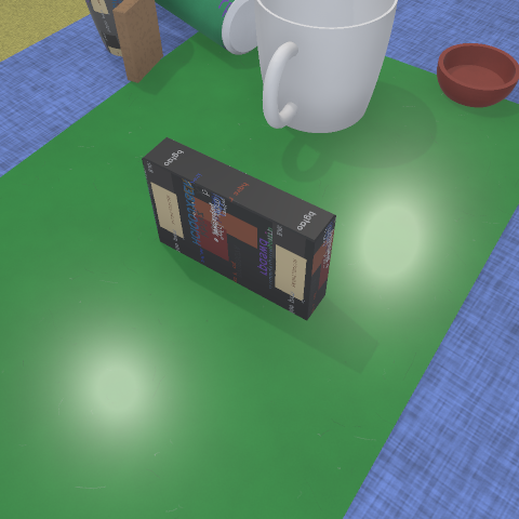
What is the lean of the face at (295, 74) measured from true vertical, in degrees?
4
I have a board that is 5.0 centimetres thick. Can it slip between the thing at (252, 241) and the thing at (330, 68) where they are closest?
Yes.
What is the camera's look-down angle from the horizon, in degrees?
52
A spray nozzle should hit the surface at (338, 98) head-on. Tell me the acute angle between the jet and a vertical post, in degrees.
83
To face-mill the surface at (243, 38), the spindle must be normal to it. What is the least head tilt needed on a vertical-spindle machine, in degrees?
90
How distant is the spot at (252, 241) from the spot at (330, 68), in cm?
14.8
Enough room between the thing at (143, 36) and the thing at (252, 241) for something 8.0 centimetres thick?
Yes.
